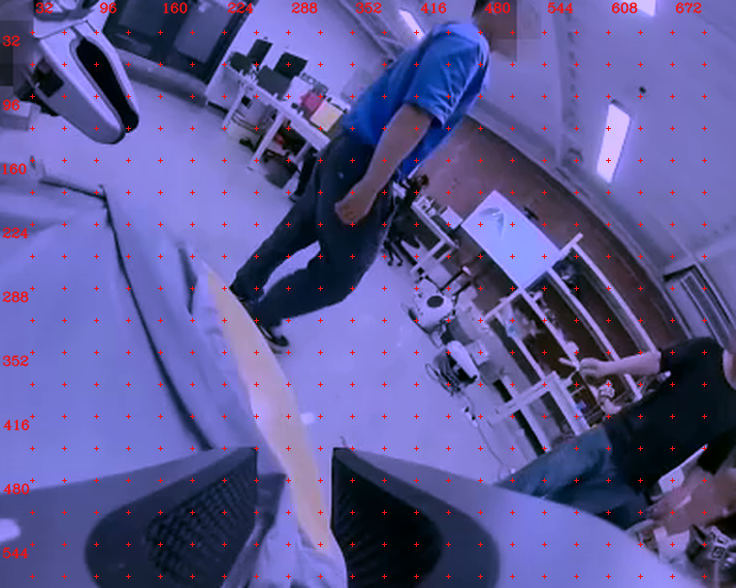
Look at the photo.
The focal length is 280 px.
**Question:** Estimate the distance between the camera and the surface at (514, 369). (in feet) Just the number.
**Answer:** 13.0

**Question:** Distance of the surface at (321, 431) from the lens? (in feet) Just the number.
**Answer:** 3.8

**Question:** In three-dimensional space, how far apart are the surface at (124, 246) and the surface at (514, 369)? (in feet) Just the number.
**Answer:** 14.9

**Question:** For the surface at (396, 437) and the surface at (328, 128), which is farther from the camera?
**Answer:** surface at (328, 128)

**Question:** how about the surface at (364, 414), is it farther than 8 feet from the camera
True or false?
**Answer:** False.

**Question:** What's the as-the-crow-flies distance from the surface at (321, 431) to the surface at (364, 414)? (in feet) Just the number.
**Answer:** 1.1

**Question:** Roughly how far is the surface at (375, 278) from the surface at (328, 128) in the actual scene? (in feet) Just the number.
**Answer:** 5.1

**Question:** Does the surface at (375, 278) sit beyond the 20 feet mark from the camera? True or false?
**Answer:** False.

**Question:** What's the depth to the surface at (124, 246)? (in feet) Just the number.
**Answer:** 0.6

